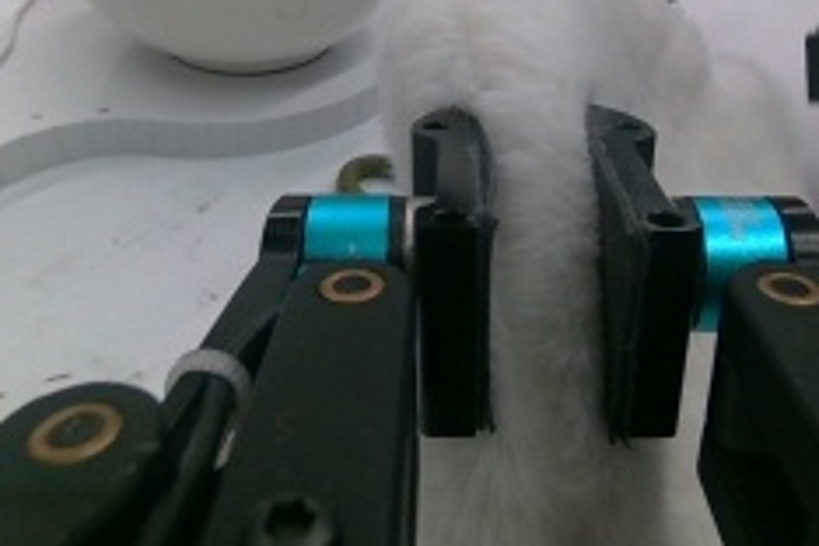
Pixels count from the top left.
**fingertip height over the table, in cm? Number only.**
10.5

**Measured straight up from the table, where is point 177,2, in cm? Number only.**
5.6

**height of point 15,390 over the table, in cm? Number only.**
0.0

